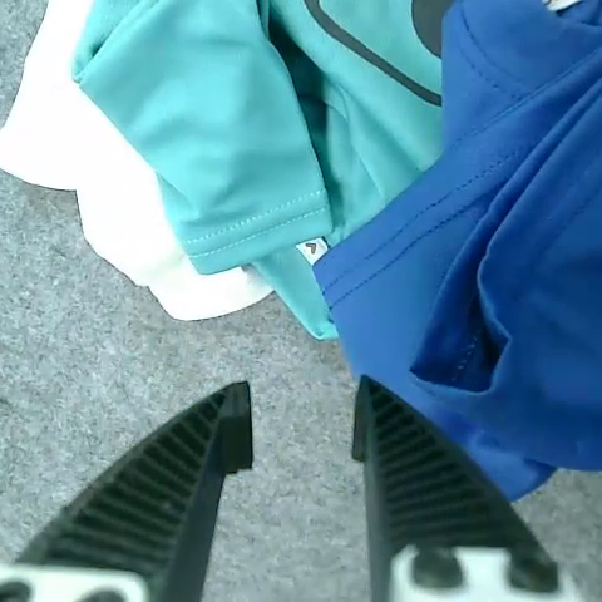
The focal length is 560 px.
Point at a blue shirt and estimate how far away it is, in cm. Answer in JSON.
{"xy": [562, 251], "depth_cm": 16.6}
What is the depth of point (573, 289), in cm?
16.7
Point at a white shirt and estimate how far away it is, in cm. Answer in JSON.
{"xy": [112, 202], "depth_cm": 21.9}
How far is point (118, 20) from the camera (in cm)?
18.0
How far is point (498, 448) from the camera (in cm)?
19.7
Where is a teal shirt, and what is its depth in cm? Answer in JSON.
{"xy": [250, 113], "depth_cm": 18.9}
